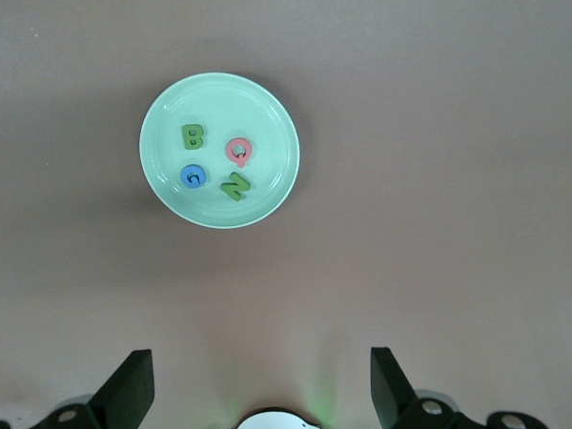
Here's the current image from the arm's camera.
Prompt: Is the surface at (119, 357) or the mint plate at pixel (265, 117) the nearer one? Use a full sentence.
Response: Of the surface at (119, 357) and the mint plate at pixel (265, 117), the camera is closer to the mint plate at pixel (265, 117).

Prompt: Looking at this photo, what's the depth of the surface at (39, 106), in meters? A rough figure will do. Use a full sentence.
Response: The surface at (39, 106) lies at roughly 0.45 m from the camera.

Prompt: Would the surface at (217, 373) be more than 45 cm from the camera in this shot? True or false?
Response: true

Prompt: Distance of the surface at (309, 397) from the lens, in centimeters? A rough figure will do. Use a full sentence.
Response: From where the picture was taken, the surface at (309, 397) is about 68 cm away.

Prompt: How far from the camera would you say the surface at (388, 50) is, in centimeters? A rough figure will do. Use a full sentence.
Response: Measured from the camera, the surface at (388, 50) is 44 cm away.

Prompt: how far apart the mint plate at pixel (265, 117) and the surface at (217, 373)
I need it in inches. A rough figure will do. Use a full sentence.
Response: The real-world distance between the mint plate at pixel (265, 117) and the surface at (217, 373) is approximately 18 in.

